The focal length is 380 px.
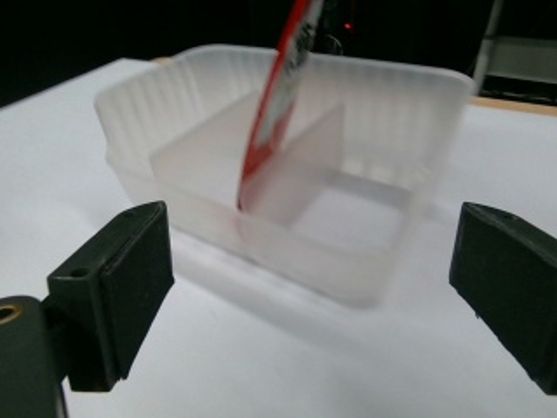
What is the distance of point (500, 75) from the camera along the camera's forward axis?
4.880 ft

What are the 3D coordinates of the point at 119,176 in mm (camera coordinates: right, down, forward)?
(-118, -24, 279)

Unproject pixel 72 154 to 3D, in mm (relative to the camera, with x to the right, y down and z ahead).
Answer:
(-218, -58, 397)

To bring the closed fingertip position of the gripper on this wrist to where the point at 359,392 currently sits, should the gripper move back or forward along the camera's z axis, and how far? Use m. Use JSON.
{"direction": "forward", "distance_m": 0.069}

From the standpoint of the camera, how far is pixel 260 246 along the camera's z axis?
226mm

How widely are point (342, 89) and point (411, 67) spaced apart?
0.053 metres

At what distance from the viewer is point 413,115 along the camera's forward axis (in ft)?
0.881

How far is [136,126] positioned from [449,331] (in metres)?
0.262

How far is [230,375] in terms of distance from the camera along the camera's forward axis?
7.63 inches

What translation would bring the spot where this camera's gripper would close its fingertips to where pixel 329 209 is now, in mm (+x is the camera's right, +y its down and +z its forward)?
(30, -6, 175)

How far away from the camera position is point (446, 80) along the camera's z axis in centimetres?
24.3

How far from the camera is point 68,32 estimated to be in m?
1.099

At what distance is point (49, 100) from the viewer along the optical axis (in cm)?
52.7

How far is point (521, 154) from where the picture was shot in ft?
1.057

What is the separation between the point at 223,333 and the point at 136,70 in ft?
1.680

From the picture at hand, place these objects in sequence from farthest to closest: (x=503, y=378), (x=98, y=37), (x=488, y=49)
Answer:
(x=488, y=49) > (x=98, y=37) > (x=503, y=378)

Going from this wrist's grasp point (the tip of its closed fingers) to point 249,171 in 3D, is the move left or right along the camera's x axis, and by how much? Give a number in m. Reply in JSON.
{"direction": "left", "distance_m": 0.025}

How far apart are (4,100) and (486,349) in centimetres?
120.0

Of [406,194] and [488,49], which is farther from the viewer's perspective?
[488,49]

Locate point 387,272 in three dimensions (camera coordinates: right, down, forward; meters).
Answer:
(0.057, 0.033, 0.199)

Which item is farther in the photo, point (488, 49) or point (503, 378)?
point (488, 49)

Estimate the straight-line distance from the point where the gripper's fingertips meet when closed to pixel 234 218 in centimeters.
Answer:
11.3

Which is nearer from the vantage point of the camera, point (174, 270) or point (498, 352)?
point (498, 352)

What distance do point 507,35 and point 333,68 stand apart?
1.508 meters

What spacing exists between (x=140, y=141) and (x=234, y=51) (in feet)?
0.370

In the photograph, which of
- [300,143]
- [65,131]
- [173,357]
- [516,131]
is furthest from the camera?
[65,131]

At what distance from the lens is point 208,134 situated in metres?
0.285
